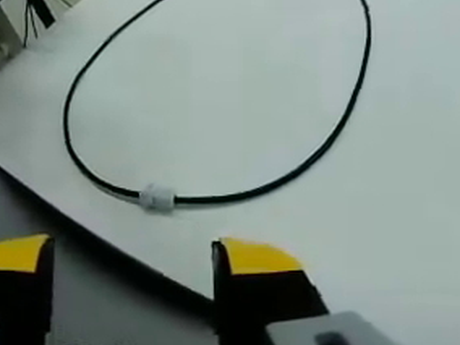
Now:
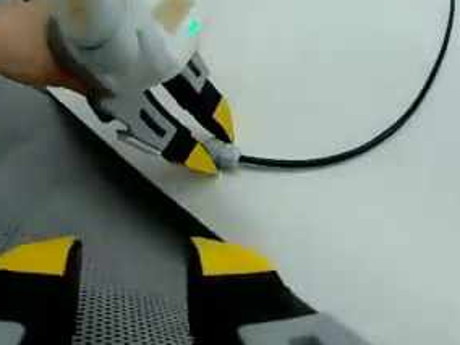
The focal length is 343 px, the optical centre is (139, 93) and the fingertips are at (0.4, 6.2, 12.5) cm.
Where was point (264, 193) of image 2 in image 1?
[202, 229]
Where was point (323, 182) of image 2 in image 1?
[258, 210]
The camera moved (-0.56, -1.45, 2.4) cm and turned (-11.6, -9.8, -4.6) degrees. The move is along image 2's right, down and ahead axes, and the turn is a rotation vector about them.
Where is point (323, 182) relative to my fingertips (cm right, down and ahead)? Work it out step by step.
In image 1: (258, 210)
Lens distortion: large, but it mostly cancels out here
Corrected for the turn = (258, 210) rotated by (11.6, 9.8, 4.6) degrees = (313, 154)
Shift in y = 154 - 182 = -28 px
Pixels from centre = 154 - 93 = 61 px
Depth = (focal length * move down - pixels from centre * move ahead) / shift = (343 * (-1.45) - 61 * 2.4) / (-28) = (-497.35 - 146.4) / (-28) = -643.75 / (-28) = 23.0 cm
Right of the camera: about 14.1 cm
Down from the camera: about 6.8 cm
From the fingertips = (right, down, depth) - fingertips = (14.1, 6.8, 23.0) - (0.4, 6.2, 12.5) = (13.7, 0.6, 10.5) cm
If I closed now, would that point be between the fingertips? no
